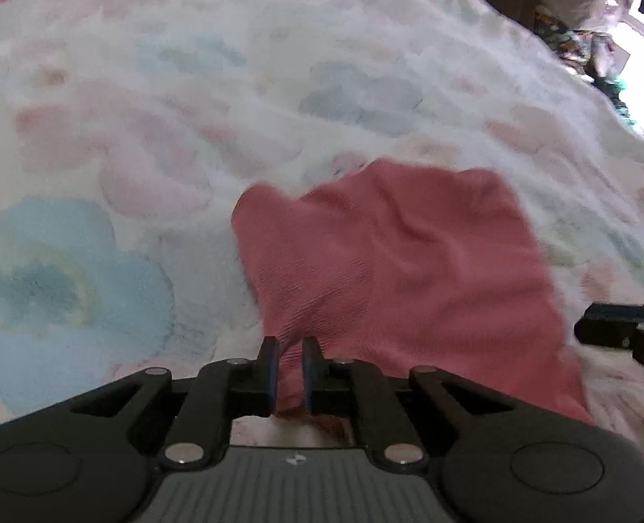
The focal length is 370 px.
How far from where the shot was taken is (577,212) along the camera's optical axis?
0.38 metres

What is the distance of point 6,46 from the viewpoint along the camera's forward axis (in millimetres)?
415

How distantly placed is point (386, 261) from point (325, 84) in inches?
12.16

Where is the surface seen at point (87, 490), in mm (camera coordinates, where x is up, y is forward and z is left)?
(-38, 43, 37)

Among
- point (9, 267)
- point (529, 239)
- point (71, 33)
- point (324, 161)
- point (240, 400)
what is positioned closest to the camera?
point (240, 400)

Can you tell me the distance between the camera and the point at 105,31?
47.7 cm

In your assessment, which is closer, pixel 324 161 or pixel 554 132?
pixel 324 161

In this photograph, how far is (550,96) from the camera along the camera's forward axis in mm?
597

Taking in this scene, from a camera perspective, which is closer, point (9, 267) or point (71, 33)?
point (9, 267)

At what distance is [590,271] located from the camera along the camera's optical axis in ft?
1.03

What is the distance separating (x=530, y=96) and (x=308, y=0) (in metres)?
0.50

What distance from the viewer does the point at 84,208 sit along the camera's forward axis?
0.799 feet

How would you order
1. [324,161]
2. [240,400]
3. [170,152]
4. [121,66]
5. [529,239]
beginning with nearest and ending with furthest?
[240,400]
[529,239]
[170,152]
[324,161]
[121,66]

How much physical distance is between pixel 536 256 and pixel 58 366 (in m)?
0.33

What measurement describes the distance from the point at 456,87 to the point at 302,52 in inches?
9.52

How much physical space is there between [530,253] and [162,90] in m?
0.41

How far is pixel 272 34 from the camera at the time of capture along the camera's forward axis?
1.690ft

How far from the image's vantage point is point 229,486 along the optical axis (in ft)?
0.17

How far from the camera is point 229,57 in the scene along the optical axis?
449mm

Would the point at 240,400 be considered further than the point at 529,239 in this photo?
No

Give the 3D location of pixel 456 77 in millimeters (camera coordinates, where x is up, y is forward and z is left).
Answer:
(300, 532, -227)

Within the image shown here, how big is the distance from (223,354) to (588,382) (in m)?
0.28

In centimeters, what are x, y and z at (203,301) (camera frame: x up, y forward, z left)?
(-2.5, 22.4, 7.4)
